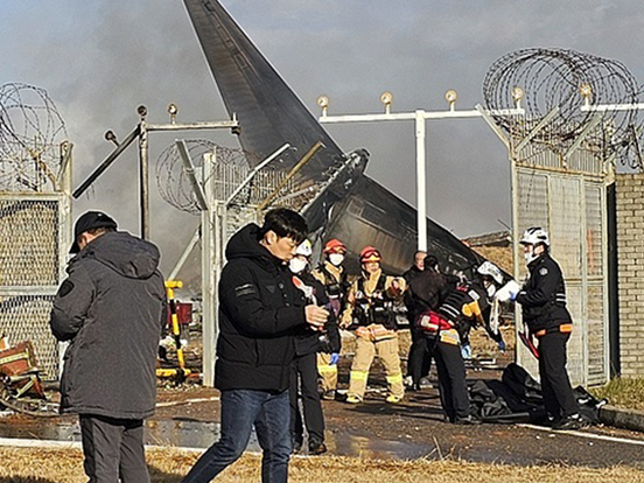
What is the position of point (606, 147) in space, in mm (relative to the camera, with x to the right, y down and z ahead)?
(3229, -1068, 17364)

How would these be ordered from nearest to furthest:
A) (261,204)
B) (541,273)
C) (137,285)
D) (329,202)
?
(137,285), (541,273), (261,204), (329,202)

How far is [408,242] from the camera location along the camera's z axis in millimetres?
32208

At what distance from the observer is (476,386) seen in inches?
557

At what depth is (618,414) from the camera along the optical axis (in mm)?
13494

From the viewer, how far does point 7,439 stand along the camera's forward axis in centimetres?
1245

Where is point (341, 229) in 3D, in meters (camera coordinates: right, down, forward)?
(0.38, -0.24, 30.49)

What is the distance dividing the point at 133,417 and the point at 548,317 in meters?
6.87

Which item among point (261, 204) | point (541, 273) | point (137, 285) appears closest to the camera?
point (137, 285)

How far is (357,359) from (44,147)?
5.15 m

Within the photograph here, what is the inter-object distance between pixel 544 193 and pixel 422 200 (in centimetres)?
1208

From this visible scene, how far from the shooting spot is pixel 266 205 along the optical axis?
65.6 ft

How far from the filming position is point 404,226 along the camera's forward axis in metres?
32.1

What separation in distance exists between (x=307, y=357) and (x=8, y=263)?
25.9 feet

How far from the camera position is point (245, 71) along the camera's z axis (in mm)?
31708

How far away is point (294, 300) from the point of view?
7.76m

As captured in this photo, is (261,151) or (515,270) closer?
(515,270)

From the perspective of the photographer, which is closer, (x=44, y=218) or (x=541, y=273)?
(x=541, y=273)

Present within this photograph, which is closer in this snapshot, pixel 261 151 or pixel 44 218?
pixel 44 218

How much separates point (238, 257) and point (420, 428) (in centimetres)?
611

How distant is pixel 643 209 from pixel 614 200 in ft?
1.51

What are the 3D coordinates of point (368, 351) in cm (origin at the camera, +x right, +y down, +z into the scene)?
(48, 115, 1596)

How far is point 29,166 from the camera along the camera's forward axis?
18736 mm
